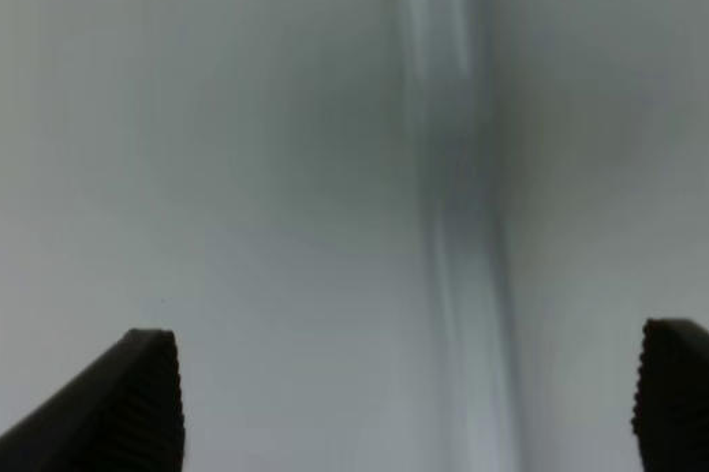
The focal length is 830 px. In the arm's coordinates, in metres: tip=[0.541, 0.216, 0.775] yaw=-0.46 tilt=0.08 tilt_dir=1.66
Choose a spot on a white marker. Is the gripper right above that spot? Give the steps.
White marker: pixel (451, 198)
Spot straight below the gripper: (410, 221)
Gap right in the picture: about 0.008 m
Gap up in the picture: about 0.005 m
Picture right, in the arm's axes = (cos(yaw), sin(yaw)) = (cos(-0.46), sin(-0.46)) = (0.896, -0.444)
Picture up, in the arm's axes = (-sin(yaw), cos(yaw)) = (0.444, 0.896)
Move = gap right * picture right + gap up * picture up = 0.008 * (0.896, -0.444) + 0.005 * (0.444, 0.896) = (0.009, 0.001) m
New position = tip + move = (0.541, 0.216) + (0.009, 0.001) = (0.550, 0.217) m
Length of the move = sqrt(0.009^2 + 0.001^2) = 0.009 m
Lined up (within 0.02 m)? 0.009 < 0.02, so yes
